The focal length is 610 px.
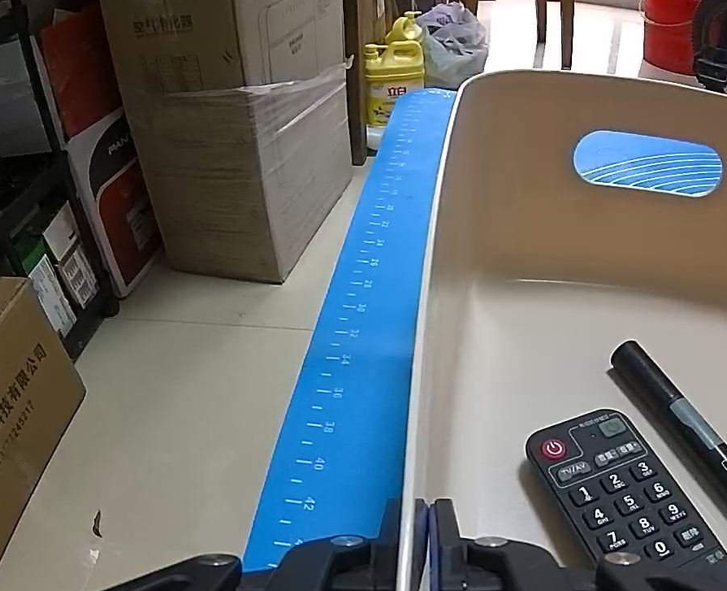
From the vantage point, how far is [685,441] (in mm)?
224

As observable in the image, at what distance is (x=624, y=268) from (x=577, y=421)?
0.118 m

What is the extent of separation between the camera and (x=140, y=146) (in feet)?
3.122

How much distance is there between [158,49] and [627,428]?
0.839m

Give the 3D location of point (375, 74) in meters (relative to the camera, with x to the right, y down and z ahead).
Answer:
(0.020, -0.519, 1.361)

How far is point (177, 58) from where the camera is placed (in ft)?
2.699

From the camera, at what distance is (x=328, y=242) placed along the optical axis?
45.74 inches

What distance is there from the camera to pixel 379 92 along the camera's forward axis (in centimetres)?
138.9

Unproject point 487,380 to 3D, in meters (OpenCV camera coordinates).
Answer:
(0.056, 0.038, 0.271)

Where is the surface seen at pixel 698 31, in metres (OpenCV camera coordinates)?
(0.902, -0.770, 1.395)

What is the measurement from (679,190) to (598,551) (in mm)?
197

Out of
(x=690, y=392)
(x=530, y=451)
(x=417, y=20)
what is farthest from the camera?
(x=417, y=20)

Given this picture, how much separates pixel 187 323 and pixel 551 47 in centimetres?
167.5

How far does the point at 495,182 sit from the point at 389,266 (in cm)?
8.2

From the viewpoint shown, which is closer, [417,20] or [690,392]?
[690,392]

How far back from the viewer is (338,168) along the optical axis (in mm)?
1204

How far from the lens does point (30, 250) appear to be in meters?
0.832

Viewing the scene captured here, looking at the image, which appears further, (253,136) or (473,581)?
(253,136)

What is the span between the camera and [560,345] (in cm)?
28.5

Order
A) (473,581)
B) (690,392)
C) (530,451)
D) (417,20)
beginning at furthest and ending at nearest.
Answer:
1. (417,20)
2. (690,392)
3. (530,451)
4. (473,581)

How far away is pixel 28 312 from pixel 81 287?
0.665 feet

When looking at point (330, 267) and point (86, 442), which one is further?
point (330, 267)

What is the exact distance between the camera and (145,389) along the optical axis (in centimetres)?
90.5
